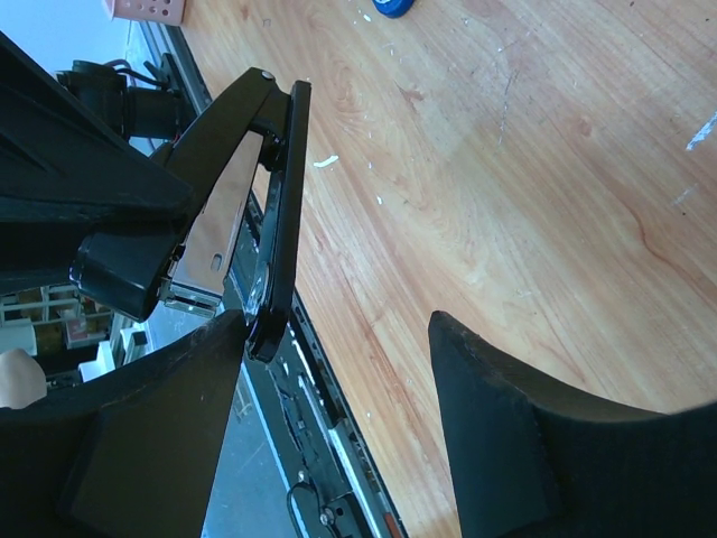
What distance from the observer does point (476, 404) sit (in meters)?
0.10

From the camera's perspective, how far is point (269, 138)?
18.3 centimetres

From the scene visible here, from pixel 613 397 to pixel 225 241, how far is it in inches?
7.20

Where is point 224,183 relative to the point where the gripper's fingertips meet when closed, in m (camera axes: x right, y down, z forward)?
(-0.041, -0.050, 0.010)

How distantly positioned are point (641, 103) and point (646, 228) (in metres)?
0.05

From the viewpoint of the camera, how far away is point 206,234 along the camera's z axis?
0.15 metres

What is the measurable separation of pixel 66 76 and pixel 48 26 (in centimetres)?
34.4

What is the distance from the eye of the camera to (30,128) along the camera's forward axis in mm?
126

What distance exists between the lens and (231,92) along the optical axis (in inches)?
7.15

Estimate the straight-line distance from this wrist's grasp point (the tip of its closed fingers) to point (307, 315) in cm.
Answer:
25.1

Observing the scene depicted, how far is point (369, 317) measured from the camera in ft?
1.07

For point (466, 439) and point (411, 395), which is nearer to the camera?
point (466, 439)

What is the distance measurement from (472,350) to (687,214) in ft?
0.42

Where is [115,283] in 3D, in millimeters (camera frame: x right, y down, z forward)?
(-72, 5, 129)

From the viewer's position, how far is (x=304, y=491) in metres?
0.41

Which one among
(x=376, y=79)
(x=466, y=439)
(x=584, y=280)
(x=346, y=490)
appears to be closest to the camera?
(x=466, y=439)

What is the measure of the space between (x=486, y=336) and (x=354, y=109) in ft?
0.61

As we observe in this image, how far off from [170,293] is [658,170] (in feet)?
0.63

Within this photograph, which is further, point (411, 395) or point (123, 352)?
point (123, 352)

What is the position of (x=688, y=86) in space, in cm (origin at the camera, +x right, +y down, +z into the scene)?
(12.8, -6.9, 16.6)

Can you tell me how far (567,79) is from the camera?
200 mm

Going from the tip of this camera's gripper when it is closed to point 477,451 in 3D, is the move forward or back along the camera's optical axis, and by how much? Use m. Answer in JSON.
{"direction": "back", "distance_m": 0.055}

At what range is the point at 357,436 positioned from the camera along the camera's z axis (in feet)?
1.19

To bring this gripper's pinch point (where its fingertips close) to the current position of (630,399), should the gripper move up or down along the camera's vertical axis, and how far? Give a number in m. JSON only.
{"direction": "down", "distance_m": 0.040}

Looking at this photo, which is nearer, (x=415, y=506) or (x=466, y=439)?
(x=466, y=439)

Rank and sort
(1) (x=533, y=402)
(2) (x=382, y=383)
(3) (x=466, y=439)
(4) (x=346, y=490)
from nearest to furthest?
(1) (x=533, y=402) < (3) (x=466, y=439) < (2) (x=382, y=383) < (4) (x=346, y=490)

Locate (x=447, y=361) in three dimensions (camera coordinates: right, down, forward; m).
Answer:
(0.026, 0.027, 0.124)
